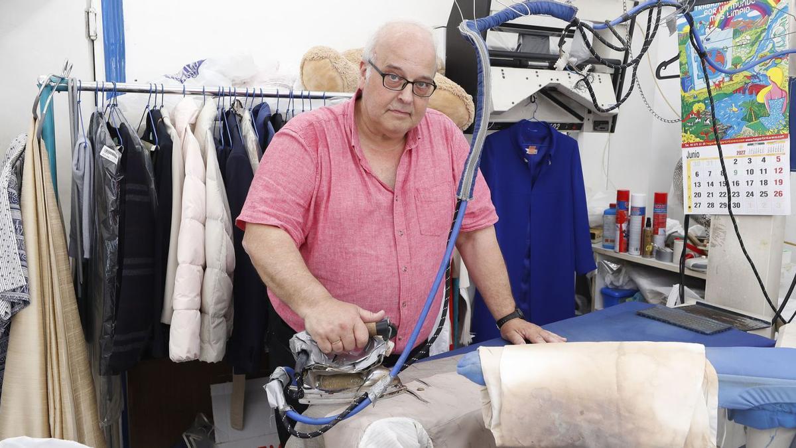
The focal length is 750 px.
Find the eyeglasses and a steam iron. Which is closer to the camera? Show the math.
Eyeglasses: at (402, 83), depth ≈ 173.5 cm
Steam iron: at (342, 368), depth ≈ 139.3 cm
Comparison: 139.3 < 173.5
Closer: steam iron
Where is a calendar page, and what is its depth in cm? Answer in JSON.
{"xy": [743, 176], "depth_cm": 202.7}
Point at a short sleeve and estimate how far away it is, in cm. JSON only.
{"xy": [282, 186], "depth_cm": 172.3}
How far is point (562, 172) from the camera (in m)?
2.997
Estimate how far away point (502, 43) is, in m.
2.781
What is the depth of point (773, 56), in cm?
187.4
